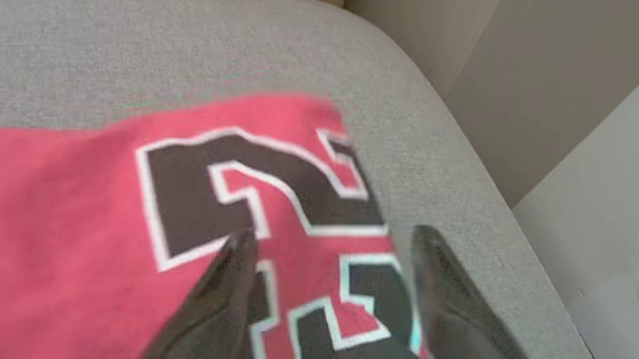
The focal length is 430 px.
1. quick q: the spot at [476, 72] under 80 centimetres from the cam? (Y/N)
Y
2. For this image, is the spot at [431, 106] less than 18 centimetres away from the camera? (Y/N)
N
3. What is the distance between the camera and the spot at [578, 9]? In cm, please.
29.9 centimetres
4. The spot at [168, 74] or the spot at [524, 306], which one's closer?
The spot at [524, 306]
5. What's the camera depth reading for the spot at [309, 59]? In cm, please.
26.7 centimetres
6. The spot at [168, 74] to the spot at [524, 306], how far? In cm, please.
20.4 centimetres
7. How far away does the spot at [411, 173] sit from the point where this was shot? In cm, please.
22.1 centimetres
